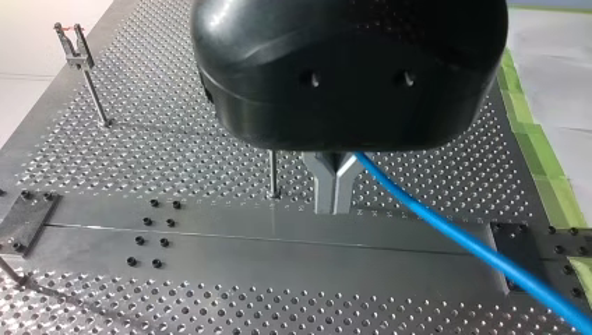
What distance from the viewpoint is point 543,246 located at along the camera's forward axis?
54.4cm

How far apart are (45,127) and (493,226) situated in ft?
2.220

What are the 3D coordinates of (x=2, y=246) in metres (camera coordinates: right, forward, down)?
(-0.361, 0.516, 0.084)

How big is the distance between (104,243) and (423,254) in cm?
39.8

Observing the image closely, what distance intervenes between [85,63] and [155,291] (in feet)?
1.086

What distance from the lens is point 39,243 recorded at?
0.526 meters

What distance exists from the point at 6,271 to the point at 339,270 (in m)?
0.374

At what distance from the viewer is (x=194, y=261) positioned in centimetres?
51.5

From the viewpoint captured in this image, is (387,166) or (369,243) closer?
(369,243)

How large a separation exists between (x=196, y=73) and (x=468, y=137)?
48.7 centimetres

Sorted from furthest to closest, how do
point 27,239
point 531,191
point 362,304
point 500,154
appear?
point 500,154 > point 531,191 > point 27,239 > point 362,304

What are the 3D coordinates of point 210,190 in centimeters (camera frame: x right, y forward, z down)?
(-12.5, 59.2, 1.9)

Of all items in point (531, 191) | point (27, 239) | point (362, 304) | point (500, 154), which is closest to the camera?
point (362, 304)

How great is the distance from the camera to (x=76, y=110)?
697mm

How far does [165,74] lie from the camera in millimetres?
772

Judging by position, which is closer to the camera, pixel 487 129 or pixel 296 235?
pixel 296 235

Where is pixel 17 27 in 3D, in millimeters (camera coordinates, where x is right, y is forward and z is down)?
(-1109, 1667, -590)

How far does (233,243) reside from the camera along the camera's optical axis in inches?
21.03

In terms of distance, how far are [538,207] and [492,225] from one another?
0.279 ft

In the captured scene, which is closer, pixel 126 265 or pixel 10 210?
pixel 126 265

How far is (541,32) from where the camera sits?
3.026ft

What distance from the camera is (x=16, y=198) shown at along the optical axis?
57.1cm

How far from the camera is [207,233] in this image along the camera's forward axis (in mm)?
543
